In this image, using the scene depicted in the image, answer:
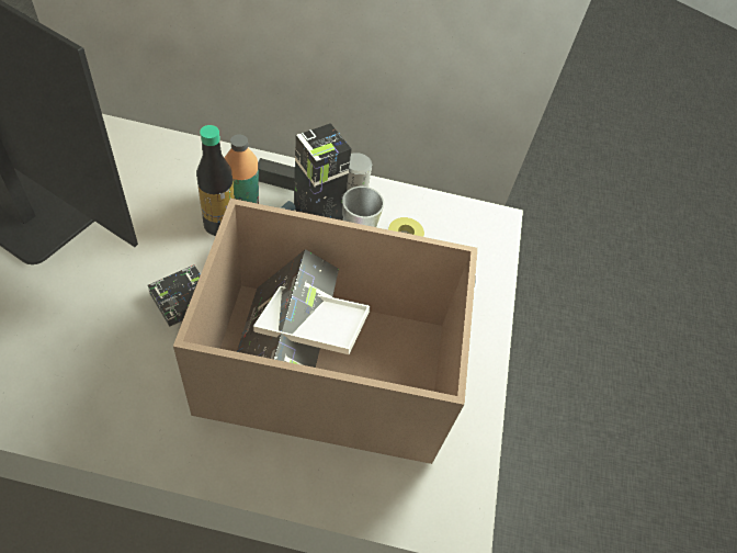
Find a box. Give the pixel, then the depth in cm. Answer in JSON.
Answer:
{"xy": [320, 172], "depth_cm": 114.0}

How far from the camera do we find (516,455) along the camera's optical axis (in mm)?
1890

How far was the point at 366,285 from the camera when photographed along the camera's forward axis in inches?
43.76

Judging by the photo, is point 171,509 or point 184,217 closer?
point 171,509

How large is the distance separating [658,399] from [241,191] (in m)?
1.495

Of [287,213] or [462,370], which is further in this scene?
[287,213]

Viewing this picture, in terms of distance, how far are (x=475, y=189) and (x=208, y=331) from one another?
35.07 inches

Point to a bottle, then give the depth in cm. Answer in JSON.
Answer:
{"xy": [213, 180], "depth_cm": 111.7}

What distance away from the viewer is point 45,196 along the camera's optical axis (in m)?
1.230

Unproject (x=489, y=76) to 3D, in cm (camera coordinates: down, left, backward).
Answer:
(-41.9, -25.4, -139.5)

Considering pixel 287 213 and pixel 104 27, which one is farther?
pixel 104 27

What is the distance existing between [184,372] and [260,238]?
0.253 meters

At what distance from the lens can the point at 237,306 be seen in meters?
1.148

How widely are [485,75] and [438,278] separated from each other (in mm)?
556

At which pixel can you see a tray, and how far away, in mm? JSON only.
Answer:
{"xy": [320, 325], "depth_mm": 963}

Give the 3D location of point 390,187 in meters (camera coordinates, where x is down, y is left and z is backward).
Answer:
(-0.182, -0.046, -1.354)

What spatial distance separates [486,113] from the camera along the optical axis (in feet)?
4.832

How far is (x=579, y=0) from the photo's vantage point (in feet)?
4.029

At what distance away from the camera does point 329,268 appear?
1.040 m

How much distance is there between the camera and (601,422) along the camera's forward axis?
1.979 m
